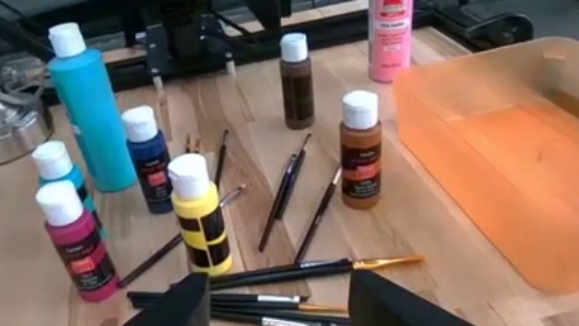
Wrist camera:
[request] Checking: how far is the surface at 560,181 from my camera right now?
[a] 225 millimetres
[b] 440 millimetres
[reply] b
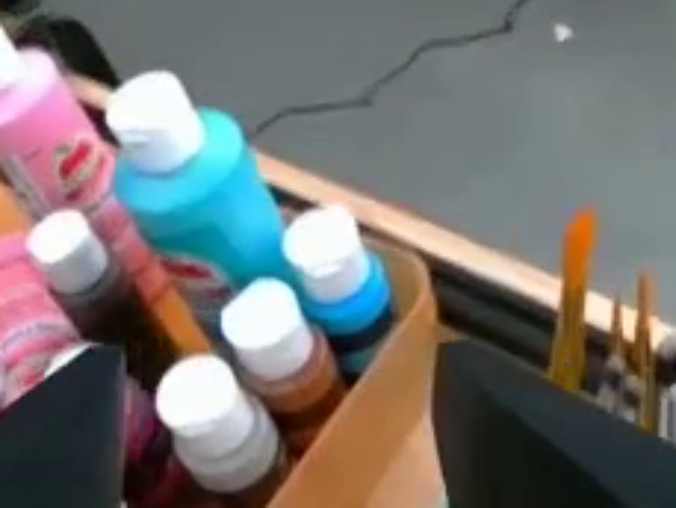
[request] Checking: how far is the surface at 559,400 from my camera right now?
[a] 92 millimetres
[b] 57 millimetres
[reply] a
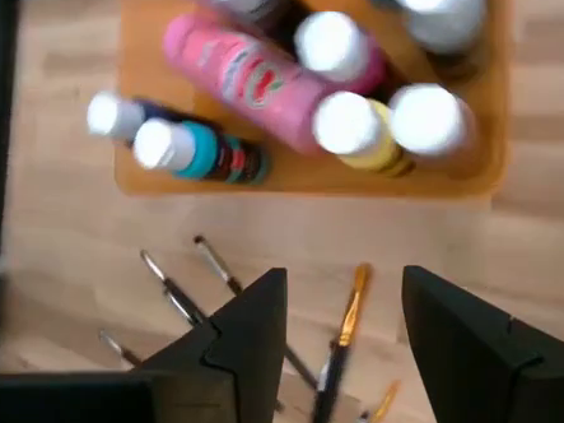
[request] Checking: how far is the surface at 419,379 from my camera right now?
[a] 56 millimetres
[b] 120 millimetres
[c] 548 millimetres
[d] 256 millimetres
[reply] d
